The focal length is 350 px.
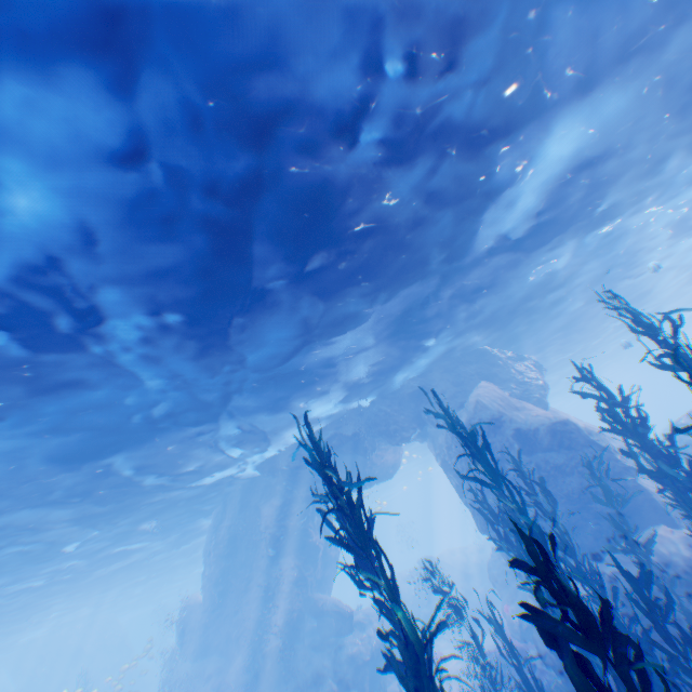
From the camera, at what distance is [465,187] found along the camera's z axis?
898cm

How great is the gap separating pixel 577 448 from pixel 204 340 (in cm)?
1320

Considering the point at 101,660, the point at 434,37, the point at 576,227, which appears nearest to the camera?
the point at 434,37

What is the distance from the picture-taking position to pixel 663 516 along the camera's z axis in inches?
447

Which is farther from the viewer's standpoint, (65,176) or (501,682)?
(501,682)

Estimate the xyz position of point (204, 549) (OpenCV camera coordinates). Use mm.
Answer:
(-9794, 14147, 24016)

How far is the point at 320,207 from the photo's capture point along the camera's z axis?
7699 mm

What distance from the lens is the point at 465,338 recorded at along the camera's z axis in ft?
57.5

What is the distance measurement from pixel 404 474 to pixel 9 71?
54.2m

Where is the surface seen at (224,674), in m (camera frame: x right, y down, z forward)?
(-7.22, 19.49, 20.55)

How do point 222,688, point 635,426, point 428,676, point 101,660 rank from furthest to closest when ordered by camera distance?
point 101,660 → point 222,688 → point 635,426 → point 428,676

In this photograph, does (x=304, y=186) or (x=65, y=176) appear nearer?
(x=65, y=176)

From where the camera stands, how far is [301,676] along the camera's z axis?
18141 millimetres

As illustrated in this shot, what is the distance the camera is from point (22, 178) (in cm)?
519

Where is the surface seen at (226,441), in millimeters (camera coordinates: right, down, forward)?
(-5536, 4434, 16031)

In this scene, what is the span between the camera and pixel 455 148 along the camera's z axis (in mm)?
7875

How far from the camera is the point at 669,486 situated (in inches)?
279

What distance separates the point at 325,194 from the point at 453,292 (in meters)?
7.39

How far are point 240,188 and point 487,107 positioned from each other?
5463 mm

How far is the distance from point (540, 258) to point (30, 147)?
15105 millimetres

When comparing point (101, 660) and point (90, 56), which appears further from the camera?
point (101, 660)

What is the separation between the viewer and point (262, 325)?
10.2 metres

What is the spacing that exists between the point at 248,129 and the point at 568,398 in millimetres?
64708
